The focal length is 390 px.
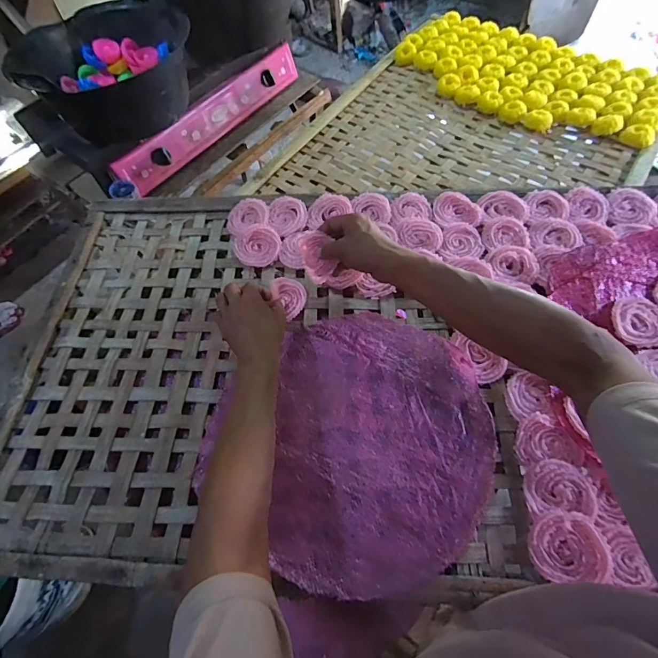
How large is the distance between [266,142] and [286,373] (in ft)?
3.22

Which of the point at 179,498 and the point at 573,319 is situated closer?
the point at 573,319

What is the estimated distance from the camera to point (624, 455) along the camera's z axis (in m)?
0.28

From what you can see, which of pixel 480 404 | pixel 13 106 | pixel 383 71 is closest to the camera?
pixel 480 404

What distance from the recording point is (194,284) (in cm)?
62.5

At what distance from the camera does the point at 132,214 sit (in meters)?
0.70

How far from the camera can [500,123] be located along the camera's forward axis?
2.573 ft

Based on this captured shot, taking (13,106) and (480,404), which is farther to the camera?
(13,106)

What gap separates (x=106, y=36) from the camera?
3.214 ft

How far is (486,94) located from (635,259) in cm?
45.5

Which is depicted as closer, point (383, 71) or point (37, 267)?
point (383, 71)

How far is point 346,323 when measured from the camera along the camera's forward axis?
558 millimetres

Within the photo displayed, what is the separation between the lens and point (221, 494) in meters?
0.33

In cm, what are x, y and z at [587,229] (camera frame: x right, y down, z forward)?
(39.4, -15.1, 59.2)

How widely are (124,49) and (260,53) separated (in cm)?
36.0

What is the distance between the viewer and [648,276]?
1.790 feet

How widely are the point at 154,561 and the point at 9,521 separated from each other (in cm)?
17.8

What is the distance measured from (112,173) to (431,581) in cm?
108.2

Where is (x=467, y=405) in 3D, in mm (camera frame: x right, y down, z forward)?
(172, 95, 483)

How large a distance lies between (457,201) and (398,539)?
0.51 metres

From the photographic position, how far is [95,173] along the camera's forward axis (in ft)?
3.15

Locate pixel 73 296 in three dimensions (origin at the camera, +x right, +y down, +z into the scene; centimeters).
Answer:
(-40.4, -5.1, 61.4)

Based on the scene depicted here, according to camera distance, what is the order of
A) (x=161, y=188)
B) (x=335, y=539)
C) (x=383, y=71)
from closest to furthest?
1. (x=335, y=539)
2. (x=383, y=71)
3. (x=161, y=188)
